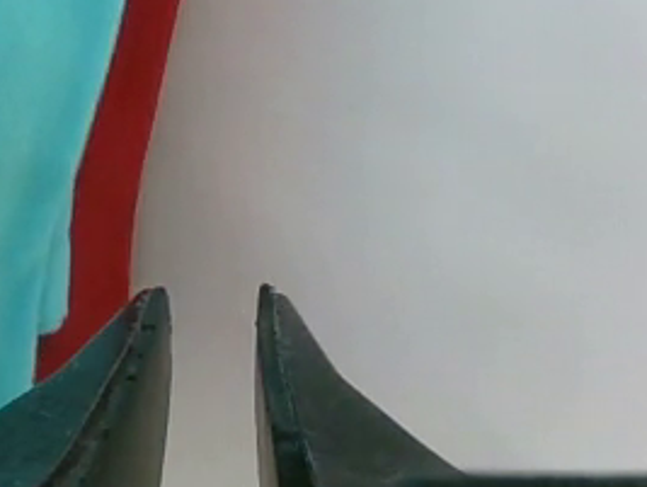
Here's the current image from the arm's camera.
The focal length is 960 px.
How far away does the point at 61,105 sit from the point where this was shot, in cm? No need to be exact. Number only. 22
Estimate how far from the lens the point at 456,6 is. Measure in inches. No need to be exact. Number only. 9
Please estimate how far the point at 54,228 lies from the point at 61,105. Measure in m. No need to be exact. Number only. 0.03
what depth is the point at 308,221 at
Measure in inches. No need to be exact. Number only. 10
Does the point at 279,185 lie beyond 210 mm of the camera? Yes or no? yes
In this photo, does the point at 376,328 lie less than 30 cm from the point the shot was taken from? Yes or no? yes
